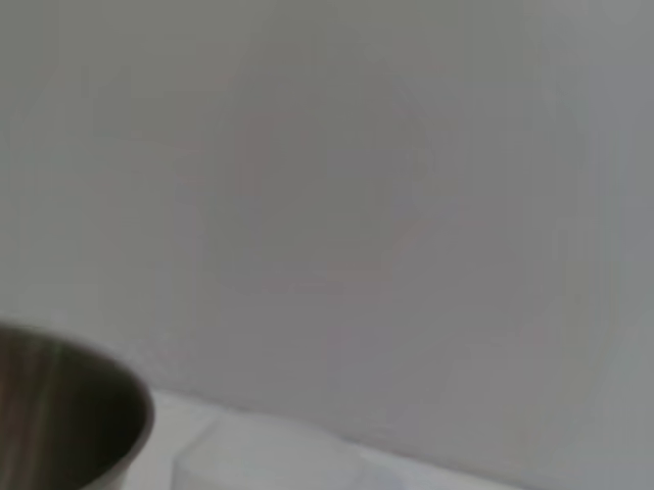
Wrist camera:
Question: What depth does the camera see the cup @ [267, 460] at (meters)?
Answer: Its depth is about 0.41 meters.

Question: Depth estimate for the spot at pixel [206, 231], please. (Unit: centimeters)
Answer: 45 centimeters or so.

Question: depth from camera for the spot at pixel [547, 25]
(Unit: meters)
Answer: The spot at pixel [547, 25] sits about 0.36 meters away.

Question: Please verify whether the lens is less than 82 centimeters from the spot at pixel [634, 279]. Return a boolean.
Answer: True

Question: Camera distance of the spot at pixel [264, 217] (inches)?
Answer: I'd estimate 17 inches.

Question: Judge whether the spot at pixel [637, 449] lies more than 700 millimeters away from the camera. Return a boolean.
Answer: False

